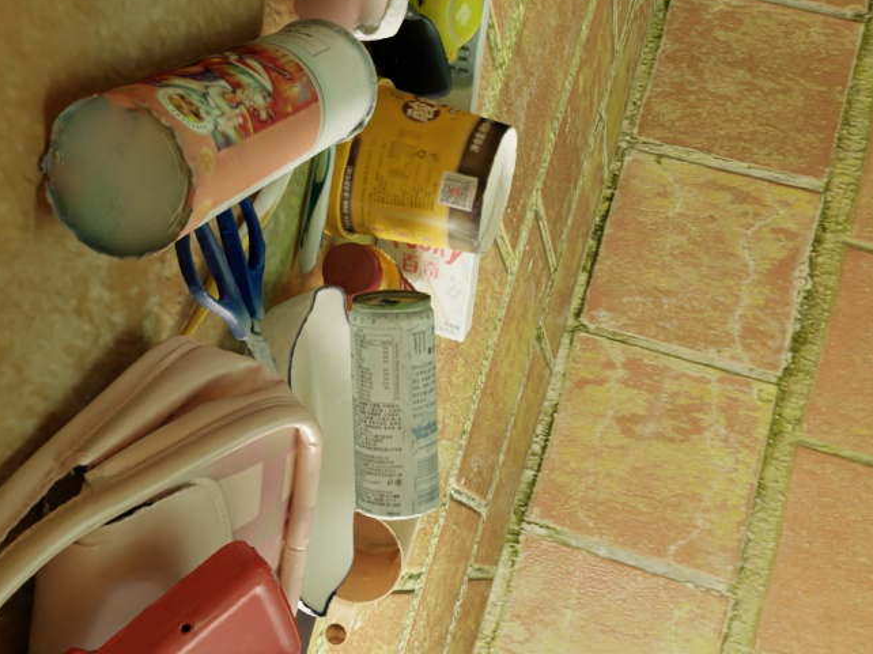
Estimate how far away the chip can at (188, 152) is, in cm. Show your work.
Edge pixels: (46, 199), (378, 78)
True size across the view ≈ 16.6 cm
Size in the image = √((378 − 46)² + (199 − 78)²) = 353 px
Focal length ≈ 1250 px
Depth = focal length × true size / size in the image = 1250 × 16.6 / 353 = 58.8 cm
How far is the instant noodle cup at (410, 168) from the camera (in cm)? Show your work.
Edge pixels: (335, 165), (502, 216)
True size across the view ≈ 12.3 cm
Size in the image = √((502 − 335)² + (216 − 165)²) = 175 px
Depth = focal length × true size / size in the image = 1250 × 12.3 / 175 = 87.9 cm
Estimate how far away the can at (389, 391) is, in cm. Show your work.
Edge pixels: (391, 290), (399, 520)
True size across the view ≈ 15.5 cm
Size in the image = √((399 − 391)² + (520 − 290)²) = 230 px
Depth = focal length × true size / size in the image = 1250 × 15.5 / 230 = 84.2 cm
